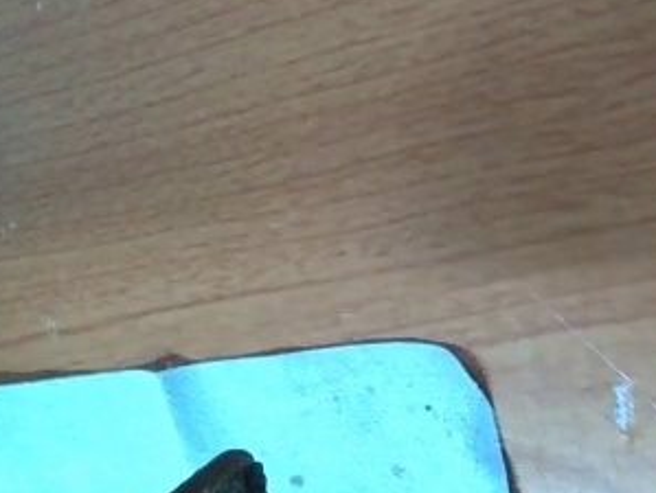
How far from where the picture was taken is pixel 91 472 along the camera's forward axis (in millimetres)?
165

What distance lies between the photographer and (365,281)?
13.0 cm

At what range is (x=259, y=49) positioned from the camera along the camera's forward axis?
130 mm

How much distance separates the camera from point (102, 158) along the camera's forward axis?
5.85 inches

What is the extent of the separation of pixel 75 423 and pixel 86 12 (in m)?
0.073

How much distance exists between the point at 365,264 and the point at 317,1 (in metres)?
0.039

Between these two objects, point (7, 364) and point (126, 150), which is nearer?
point (126, 150)

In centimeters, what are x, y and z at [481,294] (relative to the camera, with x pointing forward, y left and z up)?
(12.1, -2.2, -0.7)

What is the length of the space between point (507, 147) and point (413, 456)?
5.0cm

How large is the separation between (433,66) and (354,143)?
0.055 feet

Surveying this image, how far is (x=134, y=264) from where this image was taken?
15.0 centimetres

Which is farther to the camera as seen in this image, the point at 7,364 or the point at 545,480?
the point at 7,364

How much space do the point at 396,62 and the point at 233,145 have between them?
0.030 m

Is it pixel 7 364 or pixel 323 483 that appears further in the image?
pixel 7 364

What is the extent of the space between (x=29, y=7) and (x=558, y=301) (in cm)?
9.9

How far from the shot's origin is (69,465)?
0.168m

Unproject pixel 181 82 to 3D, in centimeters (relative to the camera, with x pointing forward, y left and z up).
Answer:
(13.8, 2.2, 2.6)

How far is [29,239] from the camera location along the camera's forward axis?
0.160m

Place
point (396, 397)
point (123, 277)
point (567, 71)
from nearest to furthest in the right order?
1. point (567, 71)
2. point (396, 397)
3. point (123, 277)

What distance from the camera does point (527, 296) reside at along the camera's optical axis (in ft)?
0.385

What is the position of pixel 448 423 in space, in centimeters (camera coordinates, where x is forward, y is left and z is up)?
(12.8, -1.8, -2.6)

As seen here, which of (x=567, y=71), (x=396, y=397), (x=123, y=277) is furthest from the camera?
(x=123, y=277)

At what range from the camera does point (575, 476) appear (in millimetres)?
120
